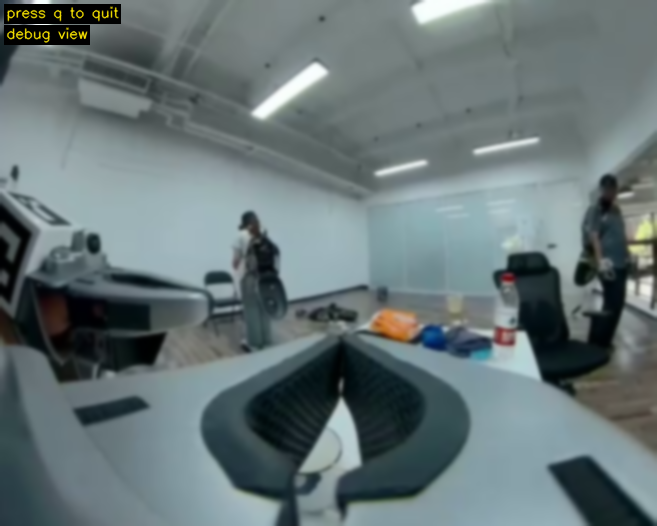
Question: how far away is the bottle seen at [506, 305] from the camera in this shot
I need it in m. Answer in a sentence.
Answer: The camera depth at the bottle seen at [506, 305] is 0.50 m.

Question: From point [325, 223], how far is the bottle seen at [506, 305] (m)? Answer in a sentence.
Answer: Point [325, 223] and the bottle seen at [506, 305] are 4.84 m apart.

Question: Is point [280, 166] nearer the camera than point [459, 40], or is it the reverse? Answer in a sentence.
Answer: Checking point [280, 166] against point [459, 40], the one with less depth is point [459, 40].

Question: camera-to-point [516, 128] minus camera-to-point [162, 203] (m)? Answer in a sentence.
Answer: Point [516, 128] sits deeper in the scene than point [162, 203], by 0.43 m.

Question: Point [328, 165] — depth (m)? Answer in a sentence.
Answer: The distance from the camera to point [328, 165] is 4.74 m.

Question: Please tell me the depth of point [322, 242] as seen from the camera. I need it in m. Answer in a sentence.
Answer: Measured from the camera, point [322, 242] is 5.14 m away.

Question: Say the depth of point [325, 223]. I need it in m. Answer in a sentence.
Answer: Point [325, 223] is at a depth of 5.19 m.

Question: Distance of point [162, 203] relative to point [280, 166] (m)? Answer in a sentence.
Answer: Going straight from point [280, 166] to point [162, 203] covers 2.35 m.

